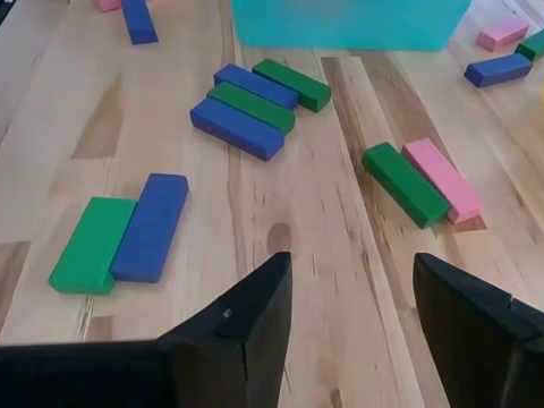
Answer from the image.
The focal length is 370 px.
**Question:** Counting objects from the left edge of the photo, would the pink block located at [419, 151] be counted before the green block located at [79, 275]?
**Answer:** no

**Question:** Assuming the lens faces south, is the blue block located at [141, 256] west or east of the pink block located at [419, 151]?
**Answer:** east

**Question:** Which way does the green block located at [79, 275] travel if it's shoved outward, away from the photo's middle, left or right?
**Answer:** left

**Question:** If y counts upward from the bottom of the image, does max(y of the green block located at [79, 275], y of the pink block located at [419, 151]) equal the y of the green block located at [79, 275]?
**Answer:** no

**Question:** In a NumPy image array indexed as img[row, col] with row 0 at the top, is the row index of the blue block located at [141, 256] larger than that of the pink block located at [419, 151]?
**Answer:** yes

